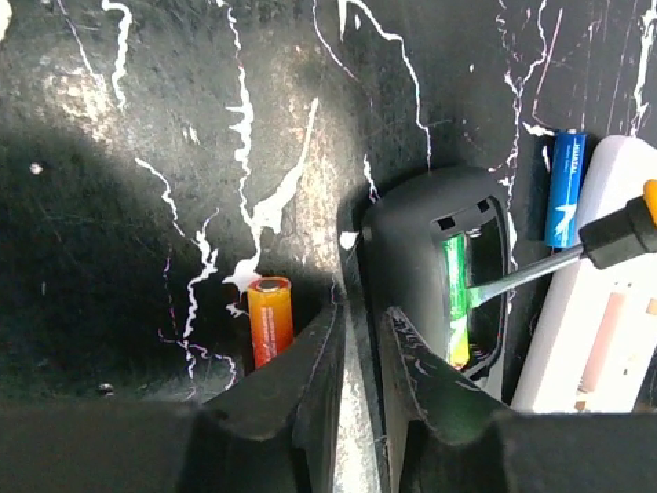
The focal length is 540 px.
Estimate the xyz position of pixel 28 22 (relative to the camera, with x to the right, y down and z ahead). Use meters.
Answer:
(-0.051, -0.038, 0.095)

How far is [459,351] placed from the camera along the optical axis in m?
0.158

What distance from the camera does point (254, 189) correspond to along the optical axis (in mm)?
128

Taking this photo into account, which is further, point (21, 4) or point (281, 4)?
point (281, 4)

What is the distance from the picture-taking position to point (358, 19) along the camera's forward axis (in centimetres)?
13.1

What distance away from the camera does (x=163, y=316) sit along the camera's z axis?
124 mm

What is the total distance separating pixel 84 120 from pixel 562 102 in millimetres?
158

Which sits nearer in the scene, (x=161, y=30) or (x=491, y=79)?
(x=161, y=30)

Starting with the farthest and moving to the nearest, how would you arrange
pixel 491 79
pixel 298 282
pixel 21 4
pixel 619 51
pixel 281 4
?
pixel 619 51, pixel 491 79, pixel 298 282, pixel 281 4, pixel 21 4

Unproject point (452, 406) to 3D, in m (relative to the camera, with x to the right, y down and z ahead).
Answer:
(0.019, 0.024, 0.079)

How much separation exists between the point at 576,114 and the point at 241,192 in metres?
0.137

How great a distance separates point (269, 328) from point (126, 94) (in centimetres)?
6.0

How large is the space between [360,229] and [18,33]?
0.088m

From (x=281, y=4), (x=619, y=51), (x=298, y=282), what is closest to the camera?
(x=281, y=4)

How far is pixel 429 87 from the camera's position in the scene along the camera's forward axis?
150 mm

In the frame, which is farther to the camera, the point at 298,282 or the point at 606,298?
the point at 606,298

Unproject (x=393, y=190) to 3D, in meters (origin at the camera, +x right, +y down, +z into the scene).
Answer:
(0.018, -0.015, 0.147)

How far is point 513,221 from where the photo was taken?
0.190 meters

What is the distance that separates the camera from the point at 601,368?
22.5 centimetres

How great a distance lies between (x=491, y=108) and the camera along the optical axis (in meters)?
0.167

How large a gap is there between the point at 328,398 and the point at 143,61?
0.080 metres

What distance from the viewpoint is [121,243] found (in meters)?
0.114

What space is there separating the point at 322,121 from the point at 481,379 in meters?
0.097
